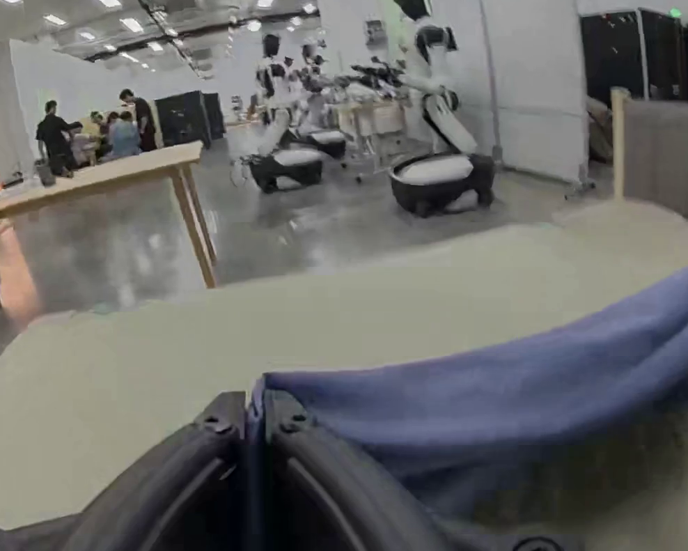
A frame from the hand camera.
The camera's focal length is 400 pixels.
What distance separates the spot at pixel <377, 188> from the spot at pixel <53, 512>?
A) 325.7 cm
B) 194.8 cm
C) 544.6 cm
A
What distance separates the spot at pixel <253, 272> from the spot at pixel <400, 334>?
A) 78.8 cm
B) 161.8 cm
B
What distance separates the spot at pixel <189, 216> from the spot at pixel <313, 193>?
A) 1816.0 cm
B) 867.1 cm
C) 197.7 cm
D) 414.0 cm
C
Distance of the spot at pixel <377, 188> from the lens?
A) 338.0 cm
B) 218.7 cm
A
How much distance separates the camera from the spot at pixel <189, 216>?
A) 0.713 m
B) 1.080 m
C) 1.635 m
C
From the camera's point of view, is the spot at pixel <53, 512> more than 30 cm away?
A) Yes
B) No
A
